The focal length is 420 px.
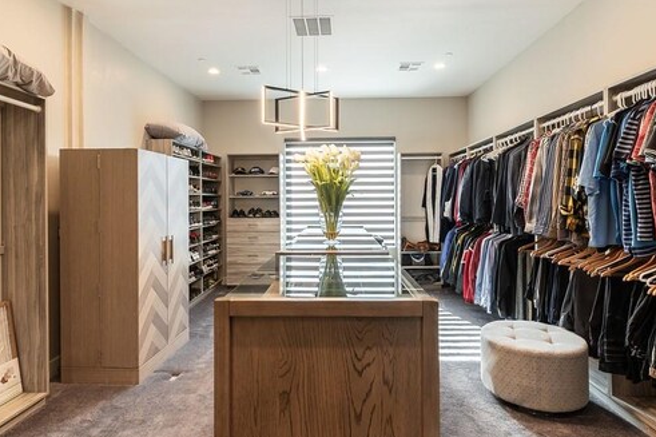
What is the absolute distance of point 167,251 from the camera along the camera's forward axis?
3494mm

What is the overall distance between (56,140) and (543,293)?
387 cm

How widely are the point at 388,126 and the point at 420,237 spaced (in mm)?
1778

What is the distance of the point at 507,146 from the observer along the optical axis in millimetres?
4193

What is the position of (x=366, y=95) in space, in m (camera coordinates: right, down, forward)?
(0.58, -1.83, 6.24)

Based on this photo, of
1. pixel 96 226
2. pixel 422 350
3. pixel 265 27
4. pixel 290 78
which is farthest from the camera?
pixel 290 78

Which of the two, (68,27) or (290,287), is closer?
(290,287)

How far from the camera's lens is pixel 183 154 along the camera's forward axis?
506 centimetres

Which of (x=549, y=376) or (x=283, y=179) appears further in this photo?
(x=283, y=179)

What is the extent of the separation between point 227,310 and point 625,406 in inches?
98.2

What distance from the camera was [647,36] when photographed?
2.64 m

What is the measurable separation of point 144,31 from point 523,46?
3.67 metres

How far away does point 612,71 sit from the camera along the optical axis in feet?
9.70

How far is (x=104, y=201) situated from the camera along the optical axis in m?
3.08

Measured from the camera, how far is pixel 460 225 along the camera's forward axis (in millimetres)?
5009

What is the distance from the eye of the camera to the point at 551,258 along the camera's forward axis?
2984mm

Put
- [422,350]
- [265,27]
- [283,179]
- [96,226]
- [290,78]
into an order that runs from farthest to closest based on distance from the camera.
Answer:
[283,179] > [290,78] > [265,27] > [96,226] > [422,350]

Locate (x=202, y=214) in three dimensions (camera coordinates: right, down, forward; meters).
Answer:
(-1.72, -0.06, 5.74)

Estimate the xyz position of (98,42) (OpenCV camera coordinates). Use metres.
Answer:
(-2.04, -1.57, 3.71)

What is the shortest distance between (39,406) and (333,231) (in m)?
2.21

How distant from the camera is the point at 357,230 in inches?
161

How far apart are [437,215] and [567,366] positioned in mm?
3487

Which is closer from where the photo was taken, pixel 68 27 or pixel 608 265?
pixel 608 265
